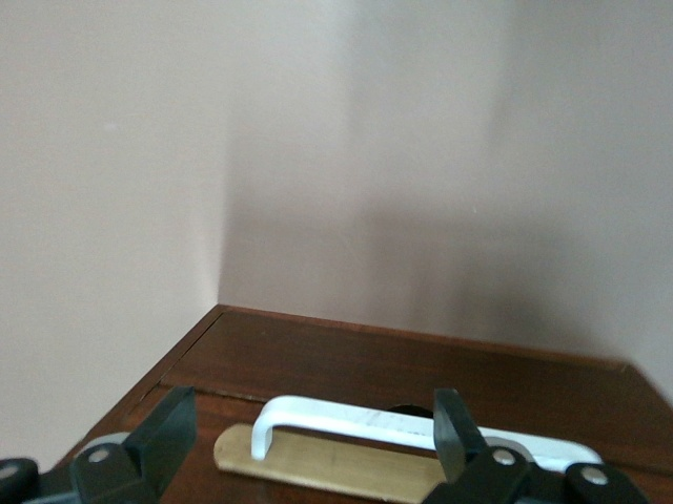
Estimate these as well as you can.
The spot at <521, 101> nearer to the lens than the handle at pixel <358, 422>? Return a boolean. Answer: False
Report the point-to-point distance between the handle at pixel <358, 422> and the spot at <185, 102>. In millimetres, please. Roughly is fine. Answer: 256
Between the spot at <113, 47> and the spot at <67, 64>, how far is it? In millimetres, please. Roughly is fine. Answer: 41
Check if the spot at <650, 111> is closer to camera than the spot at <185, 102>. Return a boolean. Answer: True
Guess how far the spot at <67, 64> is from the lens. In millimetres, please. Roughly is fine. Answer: 307
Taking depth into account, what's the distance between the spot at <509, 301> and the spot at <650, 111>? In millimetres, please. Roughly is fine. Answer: 156
